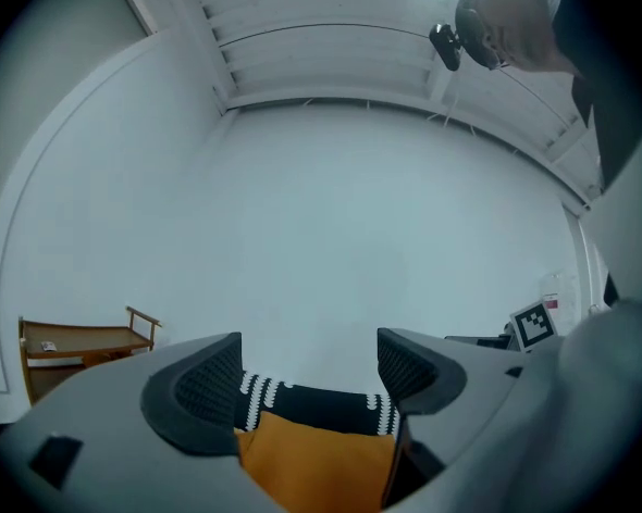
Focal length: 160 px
[request] How far away from the viewer does the spot at pixel [186, 166] sit? Use millimetres. Leave out the unit.
[reply] 998
[request] Am I right that the spot at pixel [355, 302] is closer to the camera than the spot at pixel [235, 210], or not? Write 1 for yes and 0 for no.
[reply] 1
[request] Find the real distance, not the image one, between the spot at pixel [335, 302] and the spot at pixel [190, 303]. Use millimetres. Leave out the unit.
[reply] 804
[request] Could you estimate how much farther the spot at pixel [285, 223] is from the camera than the spot at pixel [335, 302]? Use millimetres. Leave out the unit.
[reply] 132
[request] Distance of the spot at pixel [186, 166] relative to the spot at pixel [285, 223]? Use millimetres. Leave out the unit.
[reply] 1050
[request] Out of the spot at pixel [459, 160] and the spot at pixel [190, 303], which is closer in?
[reply] spot at pixel [190, 303]
